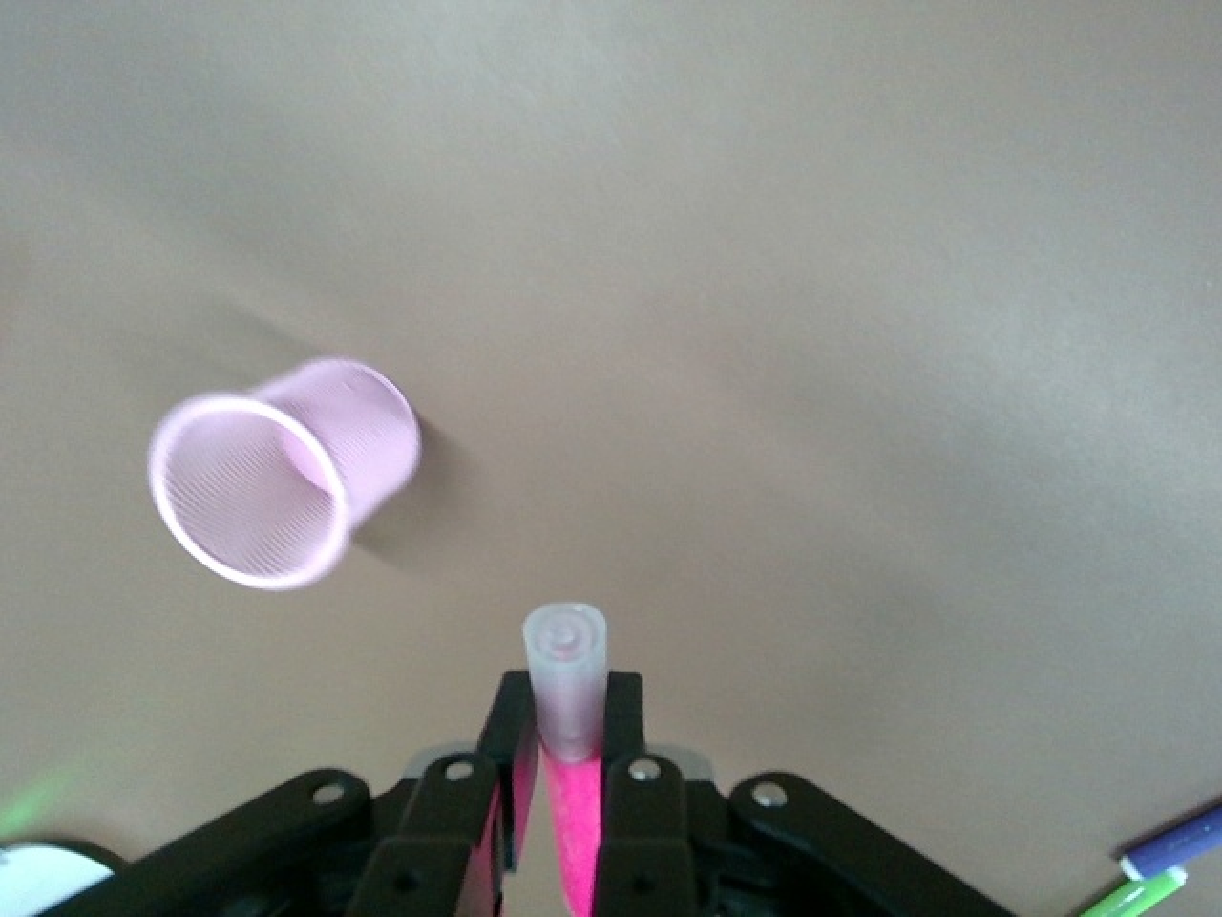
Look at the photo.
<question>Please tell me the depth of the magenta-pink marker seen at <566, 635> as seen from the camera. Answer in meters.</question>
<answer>approx. 0.135 meters</answer>
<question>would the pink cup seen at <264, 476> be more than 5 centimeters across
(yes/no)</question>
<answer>yes</answer>
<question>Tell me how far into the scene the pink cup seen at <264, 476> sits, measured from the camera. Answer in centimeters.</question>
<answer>approx. 39.3 centimeters</answer>
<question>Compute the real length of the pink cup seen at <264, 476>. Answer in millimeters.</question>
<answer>approx. 127 millimeters</answer>
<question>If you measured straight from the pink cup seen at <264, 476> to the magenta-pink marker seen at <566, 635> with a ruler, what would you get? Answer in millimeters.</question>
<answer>approx. 314 millimeters</answer>
